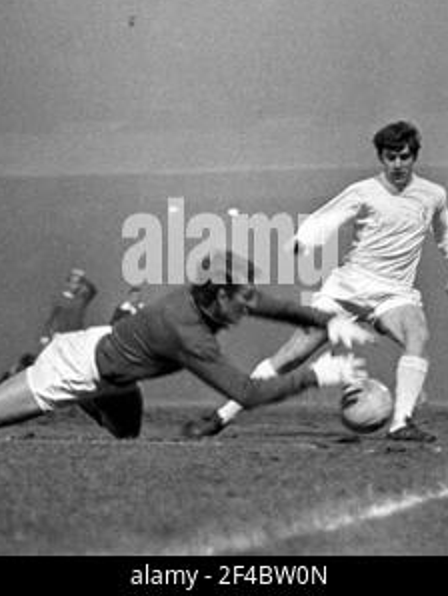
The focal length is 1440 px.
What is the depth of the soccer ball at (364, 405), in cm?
692.6
